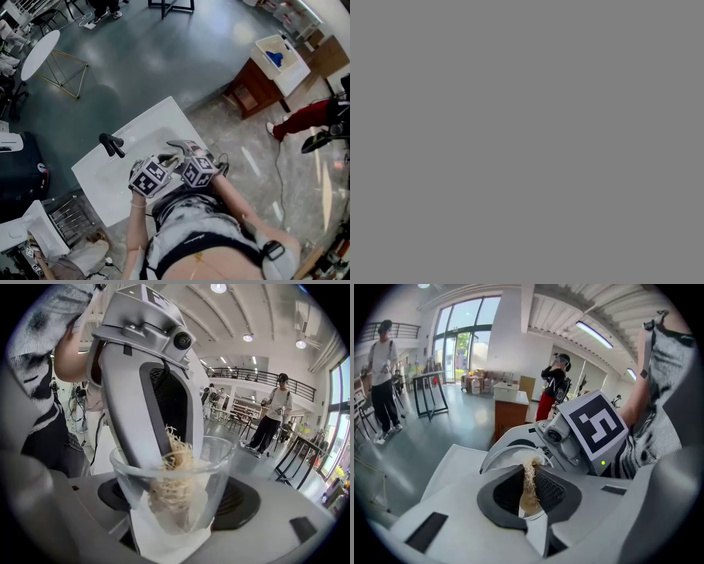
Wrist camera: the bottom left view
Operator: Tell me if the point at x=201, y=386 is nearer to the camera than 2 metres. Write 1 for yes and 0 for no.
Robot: 0
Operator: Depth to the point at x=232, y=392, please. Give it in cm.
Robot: 458.2
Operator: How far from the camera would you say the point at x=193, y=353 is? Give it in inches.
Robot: 111.3
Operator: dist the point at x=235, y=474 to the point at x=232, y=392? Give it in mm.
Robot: 5566
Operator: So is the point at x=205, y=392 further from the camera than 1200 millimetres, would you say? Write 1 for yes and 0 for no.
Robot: 1
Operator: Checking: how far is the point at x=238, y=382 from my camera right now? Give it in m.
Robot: 4.155
